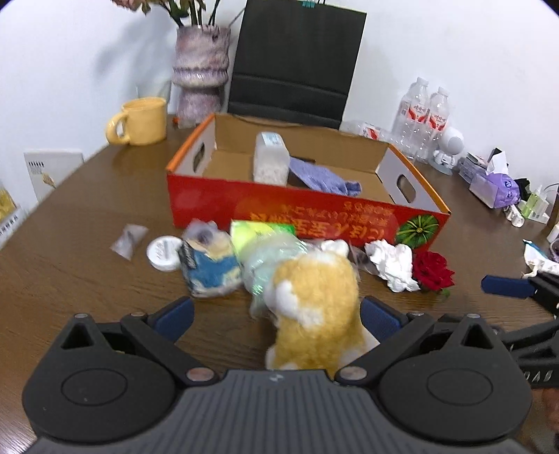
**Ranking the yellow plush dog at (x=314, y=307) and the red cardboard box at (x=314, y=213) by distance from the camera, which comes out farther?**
It's the red cardboard box.

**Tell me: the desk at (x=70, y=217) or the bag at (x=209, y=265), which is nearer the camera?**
The bag is closer.

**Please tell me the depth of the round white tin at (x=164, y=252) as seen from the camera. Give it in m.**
Roughly 0.241 metres.

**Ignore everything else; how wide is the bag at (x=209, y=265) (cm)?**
My estimate is 5.3 centimetres.

